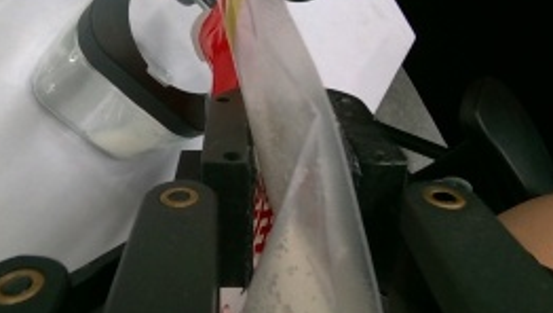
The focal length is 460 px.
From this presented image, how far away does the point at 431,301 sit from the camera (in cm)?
7.3

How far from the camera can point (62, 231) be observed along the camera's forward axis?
21.9 cm

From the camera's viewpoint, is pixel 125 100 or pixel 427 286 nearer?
pixel 427 286

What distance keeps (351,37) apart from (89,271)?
0.384 meters

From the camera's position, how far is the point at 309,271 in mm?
76

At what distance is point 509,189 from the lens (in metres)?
0.453

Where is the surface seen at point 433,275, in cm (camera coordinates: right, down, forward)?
(2.2, 1.7, 6.8)

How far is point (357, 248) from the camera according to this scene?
76 mm

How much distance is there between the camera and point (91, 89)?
0.193 meters

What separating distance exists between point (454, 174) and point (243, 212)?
445 millimetres

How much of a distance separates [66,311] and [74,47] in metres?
0.137

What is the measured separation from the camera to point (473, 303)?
0.059m

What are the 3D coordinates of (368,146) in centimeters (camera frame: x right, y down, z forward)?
(1.7, -0.2, 8.8)

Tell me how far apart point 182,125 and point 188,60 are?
0.118 meters

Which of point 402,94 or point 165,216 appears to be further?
point 402,94

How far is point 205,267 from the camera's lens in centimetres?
6.2

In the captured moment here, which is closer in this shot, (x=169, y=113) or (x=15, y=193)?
(x=169, y=113)

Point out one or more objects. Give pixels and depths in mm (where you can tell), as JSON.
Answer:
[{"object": "jar", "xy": [104, 94], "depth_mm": 192}, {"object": "bag", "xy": [294, 225]}]
